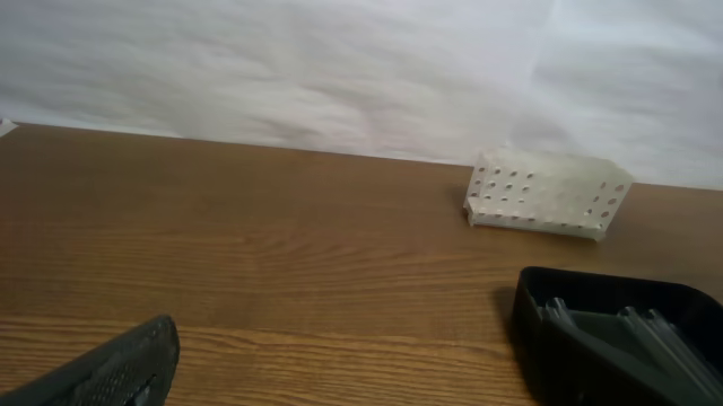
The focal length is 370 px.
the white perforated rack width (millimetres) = 103
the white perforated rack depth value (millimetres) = 466
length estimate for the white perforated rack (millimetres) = 195
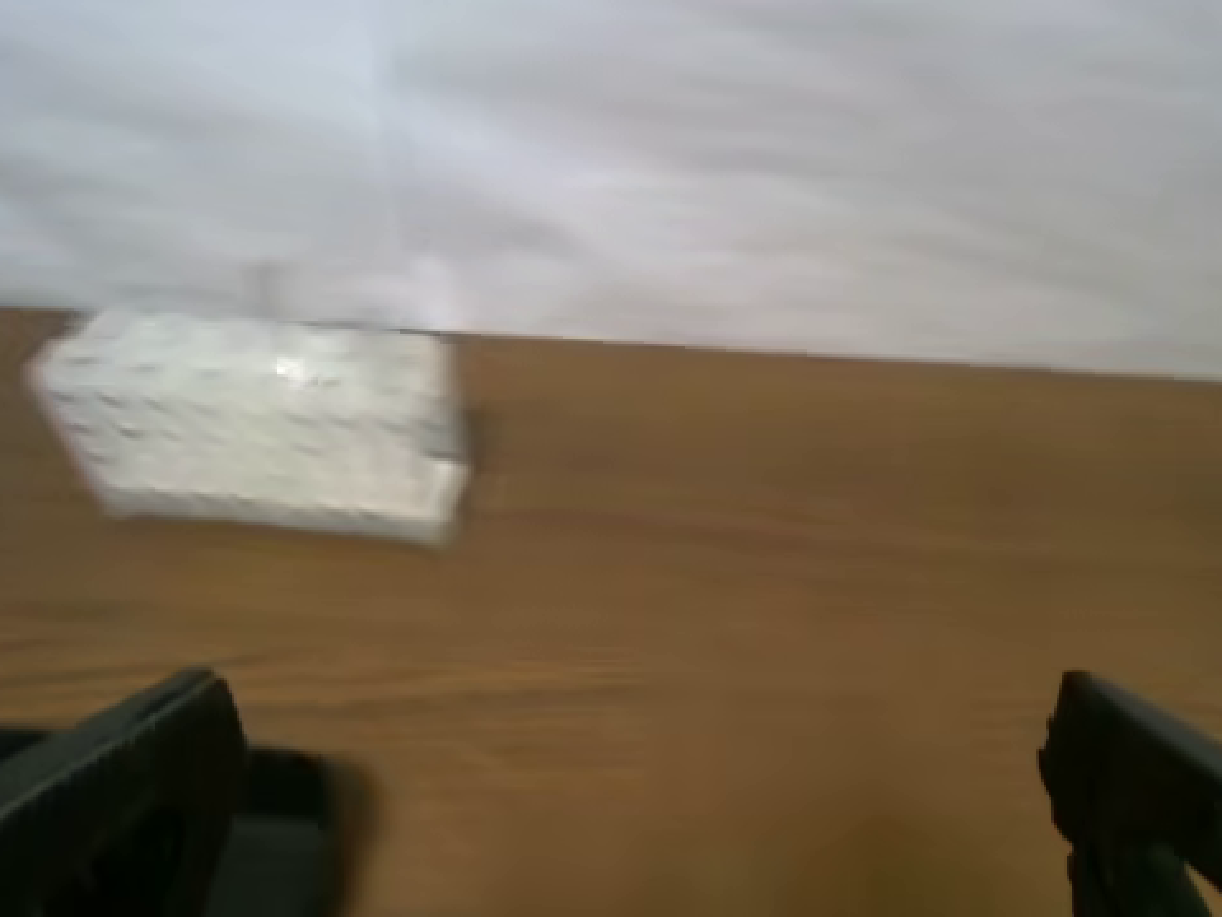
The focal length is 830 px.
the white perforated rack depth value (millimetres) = 383
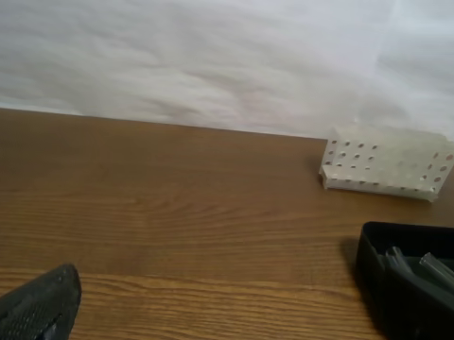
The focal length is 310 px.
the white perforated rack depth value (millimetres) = 466
